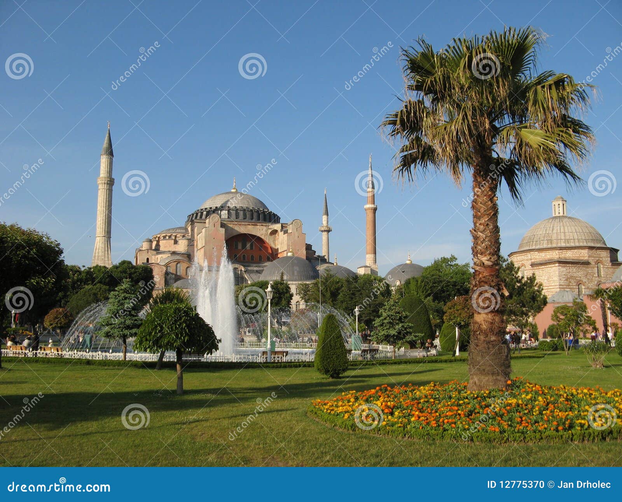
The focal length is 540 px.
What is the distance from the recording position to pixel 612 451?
19.2 feet

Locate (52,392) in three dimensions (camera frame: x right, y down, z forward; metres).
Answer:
(-4.98, 2.73, 10.46)

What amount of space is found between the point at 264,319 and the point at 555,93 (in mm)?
34328

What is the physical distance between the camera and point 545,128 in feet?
25.9

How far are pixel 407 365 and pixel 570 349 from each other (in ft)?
42.0

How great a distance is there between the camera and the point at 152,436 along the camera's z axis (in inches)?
264

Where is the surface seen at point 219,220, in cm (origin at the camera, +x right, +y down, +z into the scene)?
(-1134, -383, 6731)

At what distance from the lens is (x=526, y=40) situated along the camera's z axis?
7.99 m

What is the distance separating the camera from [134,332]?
18578 millimetres

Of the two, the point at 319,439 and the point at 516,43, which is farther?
the point at 516,43

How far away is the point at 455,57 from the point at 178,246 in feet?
215

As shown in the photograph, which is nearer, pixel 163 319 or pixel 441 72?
pixel 441 72

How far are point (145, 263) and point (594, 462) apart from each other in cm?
6774

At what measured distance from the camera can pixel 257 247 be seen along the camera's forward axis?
7269cm

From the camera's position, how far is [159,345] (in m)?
10.7

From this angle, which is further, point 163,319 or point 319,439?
point 163,319

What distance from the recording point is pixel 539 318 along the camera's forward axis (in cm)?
4284

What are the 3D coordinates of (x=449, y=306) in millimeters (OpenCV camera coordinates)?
(6944, 2764, 27297)

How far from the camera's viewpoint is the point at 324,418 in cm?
765

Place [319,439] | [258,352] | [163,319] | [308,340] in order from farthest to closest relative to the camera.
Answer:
[308,340]
[258,352]
[163,319]
[319,439]

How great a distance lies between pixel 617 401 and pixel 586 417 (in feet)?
2.92

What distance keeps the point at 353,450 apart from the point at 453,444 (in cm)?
119

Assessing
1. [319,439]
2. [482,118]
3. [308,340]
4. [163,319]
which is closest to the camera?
[319,439]
